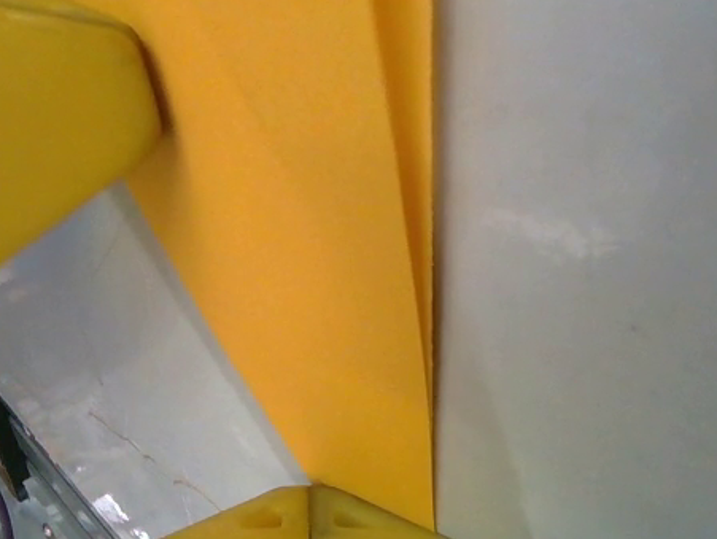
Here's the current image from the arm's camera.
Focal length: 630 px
The estimated distance from the surface at x=148, y=329 to the paper at pixel x=307, y=232 is 2.4 inches.
Comparing how far the surface at x=620, y=120 and the paper at pixel x=307, y=232 are from the camera, the nearer is the surface at x=620, y=120.
Between the surface at x=148, y=329 and the surface at x=186, y=237, the one that lies farther from the camera is the surface at x=148, y=329.
Looking through the camera, the surface at x=329, y=512 is about 3.1 inches away.
The distance between the lens and the surface at x=271, y=137 is 2.6 inches.
